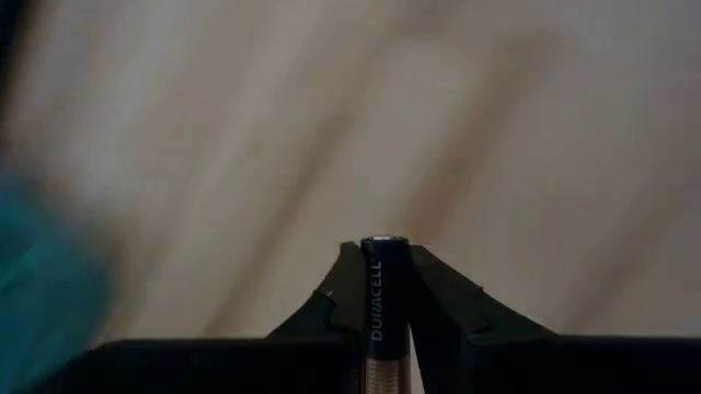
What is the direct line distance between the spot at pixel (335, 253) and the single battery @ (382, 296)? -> Roughly 10.6 cm.
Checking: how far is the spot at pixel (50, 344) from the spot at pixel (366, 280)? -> ~23.3 cm
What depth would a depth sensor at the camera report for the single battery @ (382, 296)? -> Estimated at 9.0 cm.
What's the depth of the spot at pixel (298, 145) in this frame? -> 19.8 cm from the camera.
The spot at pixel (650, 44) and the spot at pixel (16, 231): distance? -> My estimate is 37.8 cm.
